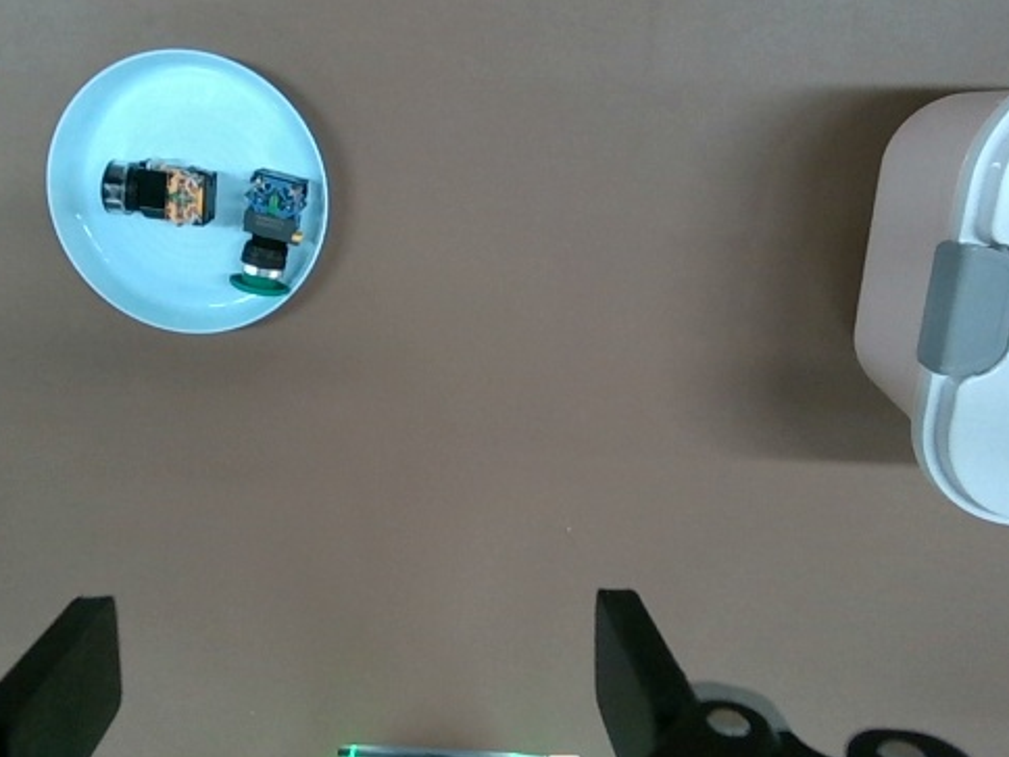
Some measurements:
need width of the blue plate at [167, 278]
A. 7.3 in B. 12.1 in
-> A. 7.3 in
How far away does the orange switch at [153, 190] sit from the point where this was shot?
A. 11.1 in B. 19.9 in C. 6.2 in D. 35.8 in
-> B. 19.9 in
Range to the green-capped switch at [272, 236]?
A. 14.0 in B. 29.1 in C. 20.2 in
-> C. 20.2 in
